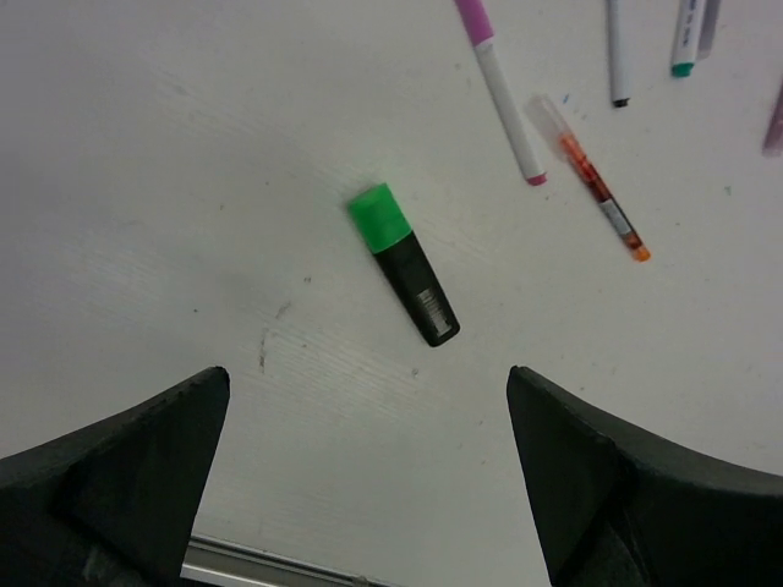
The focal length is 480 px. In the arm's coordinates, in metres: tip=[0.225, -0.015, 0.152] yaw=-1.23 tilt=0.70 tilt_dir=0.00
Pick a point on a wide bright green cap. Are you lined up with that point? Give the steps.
Wide bright green cap: at (379, 219)
Where the gripper would land if it went straight down: (315, 294)
Gap right in the picture ≈ 0.036 m
Gap up in the picture ≈ 0.045 m
Picture right, in the arm's axes = (cos(yaw), sin(yaw)) = (cos(-1.23), sin(-1.23)) = (0.334, -0.942)
Picture up, in the arm's axes = (-sin(yaw), cos(yaw)) = (0.942, 0.334)
Move = gap right × picture right + gap up × picture up = 0.036 × (0.334, -0.942) + 0.045 × (0.942, 0.334) = (0.054, -0.019) m
New position = tip + move = (0.225, -0.015) + (0.054, -0.019) = (0.279, -0.034) m
Length of the move = √(0.054² + (-0.019)²) = 0.057 m
Lined up (within 0.02 m)? 0.057 ≥ 0.02, so no
